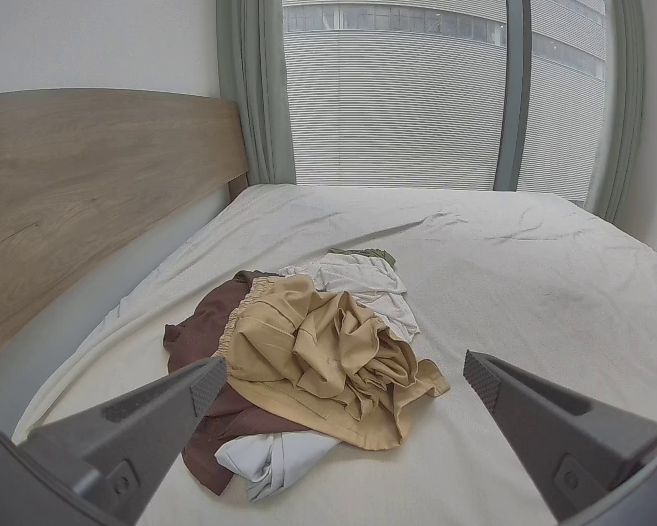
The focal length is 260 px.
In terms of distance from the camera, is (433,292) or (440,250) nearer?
(433,292)

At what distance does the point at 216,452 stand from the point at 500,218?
1.14 m

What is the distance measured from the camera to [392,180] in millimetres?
1462

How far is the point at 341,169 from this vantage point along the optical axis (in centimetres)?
144.5

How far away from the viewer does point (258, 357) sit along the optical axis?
29.7 cm

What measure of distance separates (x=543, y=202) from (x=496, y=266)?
948 millimetres

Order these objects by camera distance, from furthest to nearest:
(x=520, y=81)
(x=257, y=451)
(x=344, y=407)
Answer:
(x=520, y=81), (x=344, y=407), (x=257, y=451)

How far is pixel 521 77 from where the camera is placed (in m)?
1.00

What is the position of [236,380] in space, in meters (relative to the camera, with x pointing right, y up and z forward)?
(-0.120, -0.153, 0.312)

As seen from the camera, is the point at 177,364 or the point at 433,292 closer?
the point at 177,364

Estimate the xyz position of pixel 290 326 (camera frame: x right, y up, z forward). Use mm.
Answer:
(-48, -81, 320)

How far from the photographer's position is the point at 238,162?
1.22 m

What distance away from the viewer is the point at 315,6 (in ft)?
3.26

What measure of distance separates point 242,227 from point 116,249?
422 mm

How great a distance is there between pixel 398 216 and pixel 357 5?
48.70 inches

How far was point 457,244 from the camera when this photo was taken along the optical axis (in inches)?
29.13

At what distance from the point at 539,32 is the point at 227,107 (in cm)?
187.0

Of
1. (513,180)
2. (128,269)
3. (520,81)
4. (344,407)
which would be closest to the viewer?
(344,407)

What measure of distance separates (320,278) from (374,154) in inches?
43.75

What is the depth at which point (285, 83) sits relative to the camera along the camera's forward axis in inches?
43.67

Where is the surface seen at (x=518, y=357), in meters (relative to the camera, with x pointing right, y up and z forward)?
(0.332, -0.179, 0.377)

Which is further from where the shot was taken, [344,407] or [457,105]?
[457,105]

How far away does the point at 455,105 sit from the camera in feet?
4.03
